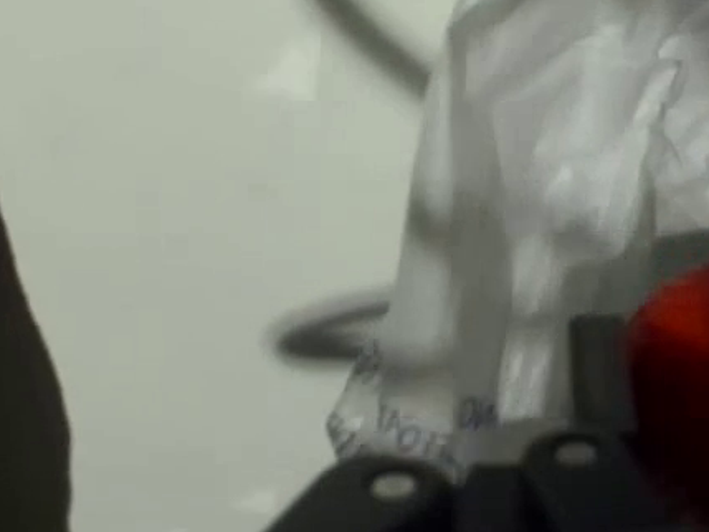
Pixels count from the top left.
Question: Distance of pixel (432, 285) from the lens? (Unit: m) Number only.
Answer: 0.177

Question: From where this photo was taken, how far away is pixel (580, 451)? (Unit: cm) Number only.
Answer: 12.3

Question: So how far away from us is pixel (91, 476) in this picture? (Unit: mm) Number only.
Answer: 281

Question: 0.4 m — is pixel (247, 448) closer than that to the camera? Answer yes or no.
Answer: yes

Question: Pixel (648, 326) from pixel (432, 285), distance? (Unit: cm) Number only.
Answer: 3.3

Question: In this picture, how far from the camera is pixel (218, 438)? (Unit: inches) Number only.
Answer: 10.5

